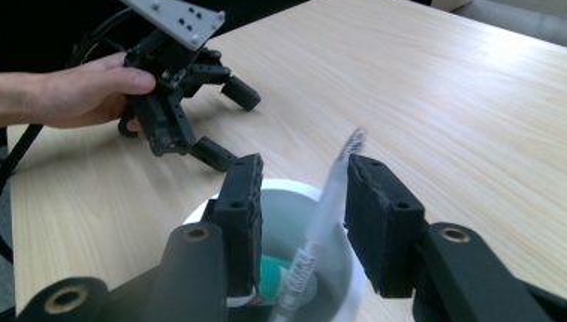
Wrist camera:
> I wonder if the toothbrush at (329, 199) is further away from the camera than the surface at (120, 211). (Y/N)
N
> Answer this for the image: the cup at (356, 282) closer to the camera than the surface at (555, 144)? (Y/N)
Y
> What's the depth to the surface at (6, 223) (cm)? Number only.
112.7
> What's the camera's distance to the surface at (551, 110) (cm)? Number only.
32.0
